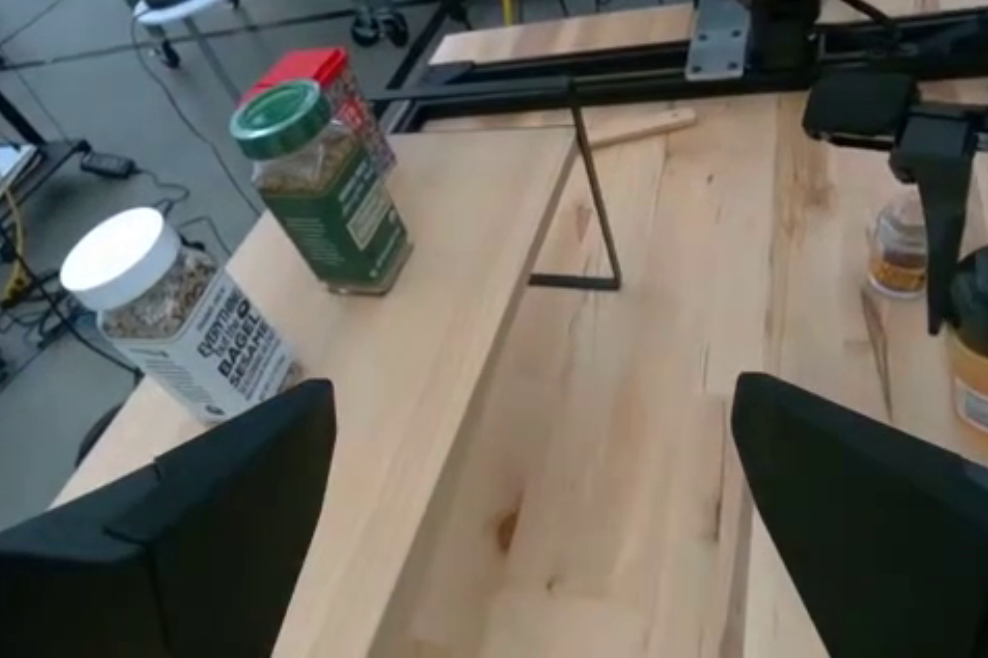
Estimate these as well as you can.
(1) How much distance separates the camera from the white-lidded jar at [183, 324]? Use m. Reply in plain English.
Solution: Its depth is about 0.267 m.
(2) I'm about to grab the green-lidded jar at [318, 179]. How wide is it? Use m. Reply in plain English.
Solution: 0.052 m wide.
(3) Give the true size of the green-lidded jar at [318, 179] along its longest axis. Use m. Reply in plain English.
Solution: 0.113 m, roughly.
